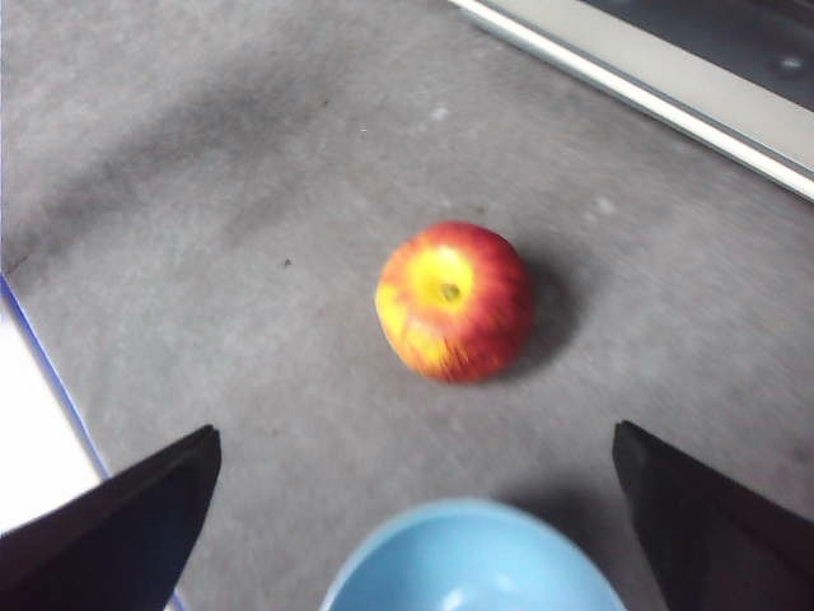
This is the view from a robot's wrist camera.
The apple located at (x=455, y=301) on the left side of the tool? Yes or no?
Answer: no
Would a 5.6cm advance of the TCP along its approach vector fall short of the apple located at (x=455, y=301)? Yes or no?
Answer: yes
